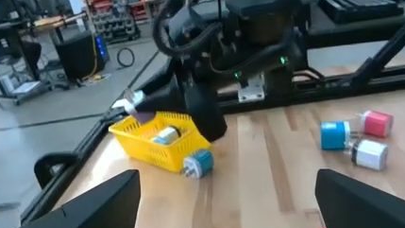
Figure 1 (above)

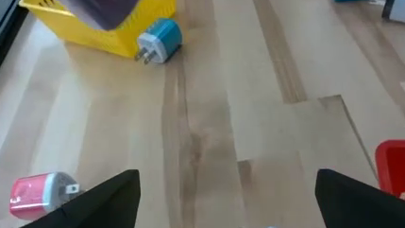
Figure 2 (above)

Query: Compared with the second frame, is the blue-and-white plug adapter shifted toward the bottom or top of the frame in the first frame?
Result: Bottom.
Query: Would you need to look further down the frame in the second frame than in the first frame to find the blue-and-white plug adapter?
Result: No.
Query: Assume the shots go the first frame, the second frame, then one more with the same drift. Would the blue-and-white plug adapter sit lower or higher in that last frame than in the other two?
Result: Higher.
